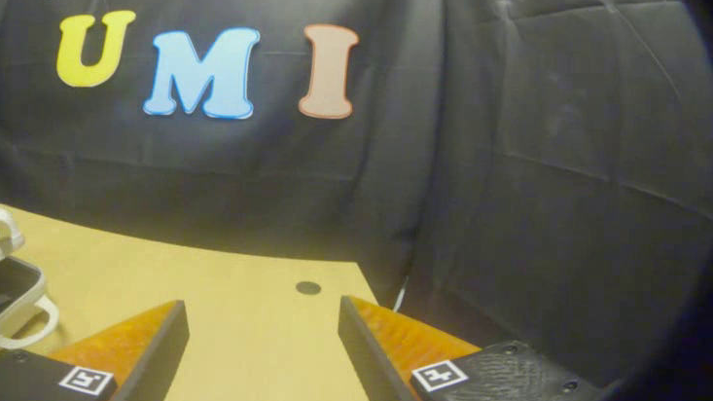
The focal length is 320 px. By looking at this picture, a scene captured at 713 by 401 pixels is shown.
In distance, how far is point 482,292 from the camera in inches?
24.39

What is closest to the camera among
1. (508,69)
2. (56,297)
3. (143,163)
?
(56,297)

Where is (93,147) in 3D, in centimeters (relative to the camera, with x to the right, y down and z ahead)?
(-73.7, -15.8, 63.7)

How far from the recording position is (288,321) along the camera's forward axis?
49.3 cm

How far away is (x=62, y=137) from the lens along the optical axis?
598 millimetres

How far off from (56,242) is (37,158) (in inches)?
16.89

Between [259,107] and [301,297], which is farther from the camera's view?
[259,107]

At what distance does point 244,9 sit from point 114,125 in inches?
21.06

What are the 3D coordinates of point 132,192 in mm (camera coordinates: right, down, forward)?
(-610, -12, 695)

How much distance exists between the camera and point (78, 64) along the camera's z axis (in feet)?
1.842

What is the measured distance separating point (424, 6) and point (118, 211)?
1133mm

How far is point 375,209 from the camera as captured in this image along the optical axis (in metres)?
0.838

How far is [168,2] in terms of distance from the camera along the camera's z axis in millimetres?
599

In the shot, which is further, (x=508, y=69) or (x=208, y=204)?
(x=208, y=204)

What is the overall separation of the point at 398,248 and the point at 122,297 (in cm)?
69.5

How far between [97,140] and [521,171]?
1.081 meters

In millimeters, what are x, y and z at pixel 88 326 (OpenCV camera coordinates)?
(-384, 247, 308)

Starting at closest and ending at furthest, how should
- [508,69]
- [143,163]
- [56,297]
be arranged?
[56,297] < [508,69] < [143,163]

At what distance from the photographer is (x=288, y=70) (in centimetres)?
71.9

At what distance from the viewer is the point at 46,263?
1.257 feet

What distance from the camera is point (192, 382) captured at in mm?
304

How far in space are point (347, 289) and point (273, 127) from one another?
477 millimetres

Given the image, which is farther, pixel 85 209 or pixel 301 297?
pixel 85 209
